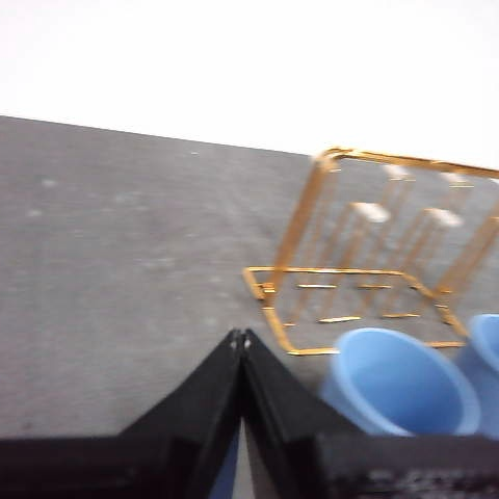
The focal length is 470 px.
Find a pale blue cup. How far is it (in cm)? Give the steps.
Location: (391, 384)
Edge pixels: (324, 382), (467, 382)
Apparent size = 467 - 324 = 143 px
Real size ≈ 8.9 cm
Depth = focal length * real size / apparent size = 470 * 8.9 / 143 = 29.3 cm
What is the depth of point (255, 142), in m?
0.849
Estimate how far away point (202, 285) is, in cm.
47.2
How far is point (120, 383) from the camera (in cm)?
34.9
